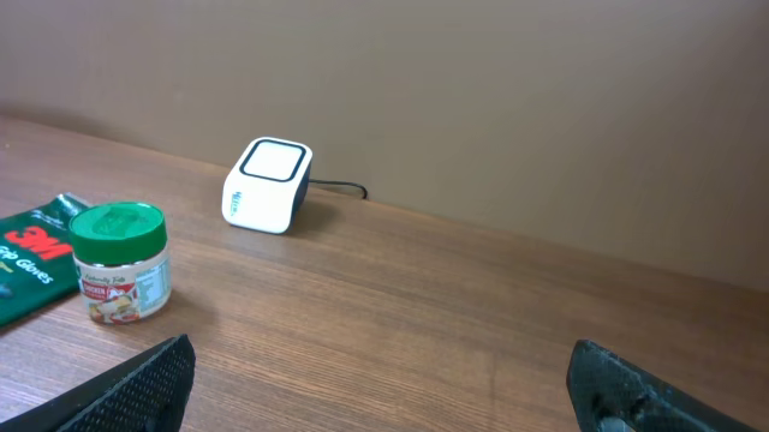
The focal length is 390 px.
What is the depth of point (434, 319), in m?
0.40
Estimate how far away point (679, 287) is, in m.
0.56
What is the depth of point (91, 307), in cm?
31.2
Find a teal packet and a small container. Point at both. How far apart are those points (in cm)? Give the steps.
Teal packet: at (39, 277), depth ≈ 33.3 cm
Small container: at (118, 239), depth ≈ 29.2 cm
Gap in the image plane ≈ 10.3 cm
Depth gap = 33.3 - 29.2 = 4.1 cm
Straight-line distance = √(gap in the image plane² + depth gap²) = √(10.3² + 4.1²) = 11.1 cm
